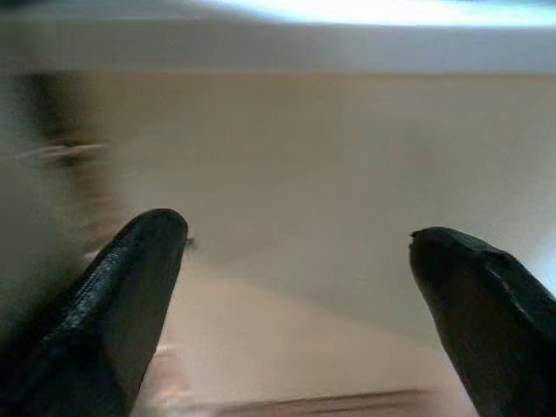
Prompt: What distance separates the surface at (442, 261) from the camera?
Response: 8.7 centimeters

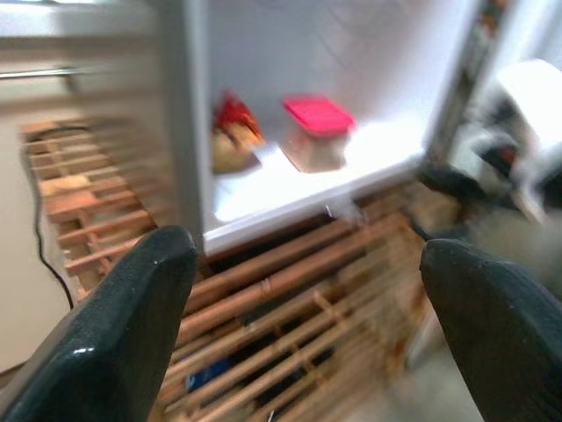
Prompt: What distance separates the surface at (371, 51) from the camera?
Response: 54.5 centimeters

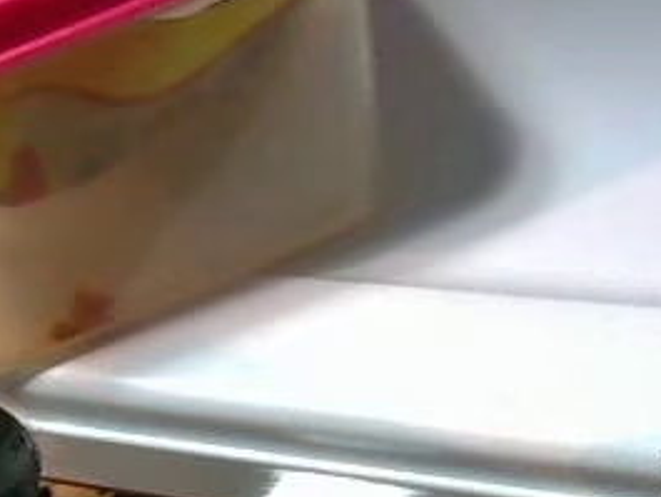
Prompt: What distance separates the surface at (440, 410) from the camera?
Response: 15.4 centimeters

